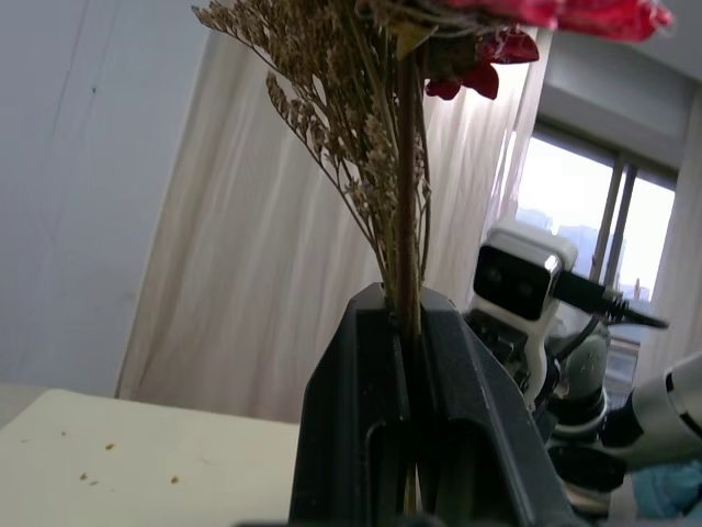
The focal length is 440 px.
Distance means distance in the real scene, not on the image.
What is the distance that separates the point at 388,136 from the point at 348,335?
1.48 inches

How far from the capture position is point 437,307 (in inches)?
3.02

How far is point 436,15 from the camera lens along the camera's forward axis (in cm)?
7.2

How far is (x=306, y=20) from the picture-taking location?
8.6 centimetres

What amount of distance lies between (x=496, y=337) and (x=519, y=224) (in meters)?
0.06

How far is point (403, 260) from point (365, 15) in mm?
45

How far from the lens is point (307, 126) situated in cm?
9.6

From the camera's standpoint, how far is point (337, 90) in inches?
3.39

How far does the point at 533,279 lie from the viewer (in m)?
0.22

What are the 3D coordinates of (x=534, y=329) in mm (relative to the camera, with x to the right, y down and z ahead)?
(97, 34, 228)

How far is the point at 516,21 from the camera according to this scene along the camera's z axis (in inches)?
2.73

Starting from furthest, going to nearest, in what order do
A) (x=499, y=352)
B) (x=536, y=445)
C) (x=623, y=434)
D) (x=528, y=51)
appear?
1. (x=623, y=434)
2. (x=499, y=352)
3. (x=528, y=51)
4. (x=536, y=445)

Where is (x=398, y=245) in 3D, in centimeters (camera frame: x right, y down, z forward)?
(0.8, -0.4, 7.7)

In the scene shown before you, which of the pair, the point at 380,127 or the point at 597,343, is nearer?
the point at 380,127

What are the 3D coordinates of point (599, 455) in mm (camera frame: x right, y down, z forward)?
(199, 153, 343)

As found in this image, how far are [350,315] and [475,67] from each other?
2.12 inches

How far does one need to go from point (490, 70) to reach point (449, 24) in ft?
0.06

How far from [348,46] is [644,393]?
0.37 m

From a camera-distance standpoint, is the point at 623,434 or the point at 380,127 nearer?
the point at 380,127

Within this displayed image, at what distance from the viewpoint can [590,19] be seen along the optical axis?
2.58 inches

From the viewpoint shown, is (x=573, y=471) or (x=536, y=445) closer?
(x=536, y=445)

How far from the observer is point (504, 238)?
22.6 centimetres

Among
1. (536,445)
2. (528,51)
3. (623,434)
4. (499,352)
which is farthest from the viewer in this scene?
(623,434)
